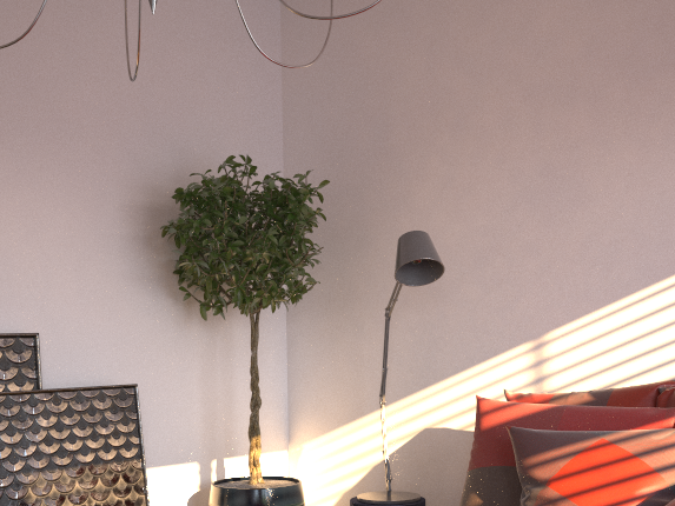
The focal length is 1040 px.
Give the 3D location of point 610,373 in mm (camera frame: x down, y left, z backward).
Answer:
(477, -1081, -4115)

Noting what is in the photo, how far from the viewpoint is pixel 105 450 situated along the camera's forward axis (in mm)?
4288

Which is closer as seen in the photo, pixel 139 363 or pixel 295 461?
pixel 139 363

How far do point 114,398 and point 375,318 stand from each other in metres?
1.31

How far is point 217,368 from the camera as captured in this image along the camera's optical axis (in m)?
5.02

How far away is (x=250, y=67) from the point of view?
5.32 m

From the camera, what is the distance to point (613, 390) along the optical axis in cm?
387

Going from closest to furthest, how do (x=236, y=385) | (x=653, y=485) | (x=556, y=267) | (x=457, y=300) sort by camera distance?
(x=653, y=485) → (x=556, y=267) → (x=457, y=300) → (x=236, y=385)

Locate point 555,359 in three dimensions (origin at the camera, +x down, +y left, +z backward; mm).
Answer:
(439, -897, -4287)

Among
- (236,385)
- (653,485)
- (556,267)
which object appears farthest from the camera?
(236,385)

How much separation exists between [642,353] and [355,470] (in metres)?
1.61

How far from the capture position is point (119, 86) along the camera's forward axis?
15.5 feet

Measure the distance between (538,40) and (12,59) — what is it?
84.6 inches

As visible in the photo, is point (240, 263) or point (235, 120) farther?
point (235, 120)

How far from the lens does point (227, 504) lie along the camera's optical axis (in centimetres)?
448

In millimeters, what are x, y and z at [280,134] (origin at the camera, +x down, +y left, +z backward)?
(-597, 290, -5440)

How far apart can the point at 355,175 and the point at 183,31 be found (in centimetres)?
104

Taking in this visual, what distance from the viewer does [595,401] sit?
384 cm

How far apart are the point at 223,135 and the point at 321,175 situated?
1.69 feet

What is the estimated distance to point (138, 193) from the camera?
187 inches

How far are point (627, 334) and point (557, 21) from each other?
1.30m

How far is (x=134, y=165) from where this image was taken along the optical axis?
4757 mm
